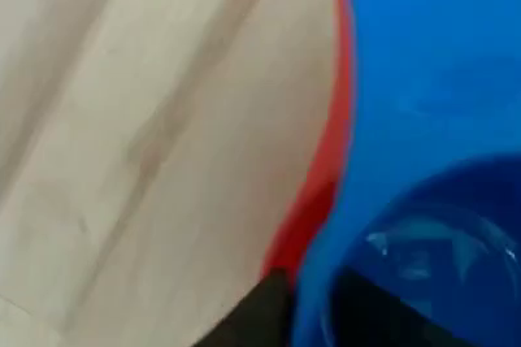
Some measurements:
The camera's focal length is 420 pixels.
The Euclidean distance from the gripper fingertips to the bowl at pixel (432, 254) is 5.8cm.
